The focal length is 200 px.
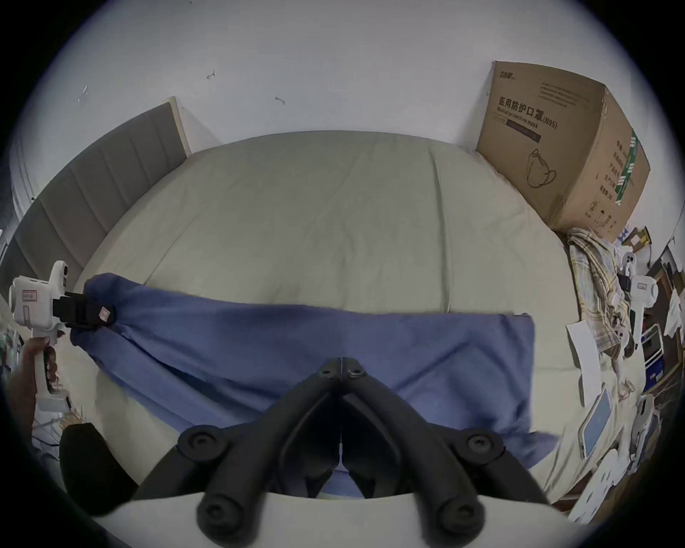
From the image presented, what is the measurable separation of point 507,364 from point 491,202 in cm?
39.8

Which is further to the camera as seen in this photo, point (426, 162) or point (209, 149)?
point (209, 149)

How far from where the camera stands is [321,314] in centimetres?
22.1

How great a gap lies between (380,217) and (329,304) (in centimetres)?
18.5

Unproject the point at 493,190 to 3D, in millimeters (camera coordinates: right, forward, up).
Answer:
(426, 438, 237)

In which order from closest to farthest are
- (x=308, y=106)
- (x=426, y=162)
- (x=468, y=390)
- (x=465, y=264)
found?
(x=468, y=390)
(x=465, y=264)
(x=426, y=162)
(x=308, y=106)

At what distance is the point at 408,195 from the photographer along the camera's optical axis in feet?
1.244

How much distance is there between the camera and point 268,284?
0.248 metres

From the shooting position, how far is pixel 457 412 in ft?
0.493

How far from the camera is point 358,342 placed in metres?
0.201

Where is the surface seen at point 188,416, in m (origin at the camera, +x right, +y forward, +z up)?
(-0.161, 0.136, -0.150)

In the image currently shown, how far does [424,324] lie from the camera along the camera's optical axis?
0.697ft

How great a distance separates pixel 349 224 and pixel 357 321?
6.61 inches

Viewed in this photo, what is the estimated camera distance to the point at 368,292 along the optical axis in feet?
0.791

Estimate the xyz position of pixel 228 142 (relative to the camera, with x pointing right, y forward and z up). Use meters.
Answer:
(-0.581, 0.784, 0.672)

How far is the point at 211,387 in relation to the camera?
160 millimetres

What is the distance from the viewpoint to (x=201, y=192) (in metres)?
0.432

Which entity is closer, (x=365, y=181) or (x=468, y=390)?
(x=468, y=390)

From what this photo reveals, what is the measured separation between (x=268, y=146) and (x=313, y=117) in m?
0.270

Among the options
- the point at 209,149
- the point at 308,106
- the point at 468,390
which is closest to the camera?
the point at 468,390

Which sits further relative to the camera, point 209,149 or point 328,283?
point 209,149

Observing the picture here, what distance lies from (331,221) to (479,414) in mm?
335
